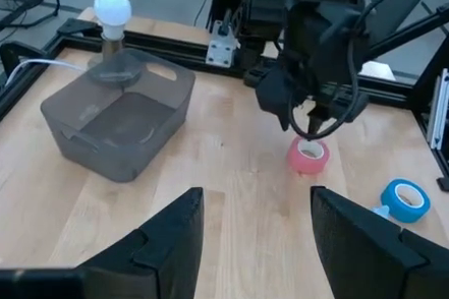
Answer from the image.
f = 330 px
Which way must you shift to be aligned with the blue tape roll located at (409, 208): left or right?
right
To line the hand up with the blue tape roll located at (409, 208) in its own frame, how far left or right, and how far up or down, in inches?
9.8 in right / 7.6 in down
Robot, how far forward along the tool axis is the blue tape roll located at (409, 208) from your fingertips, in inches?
approx. 12.0 in
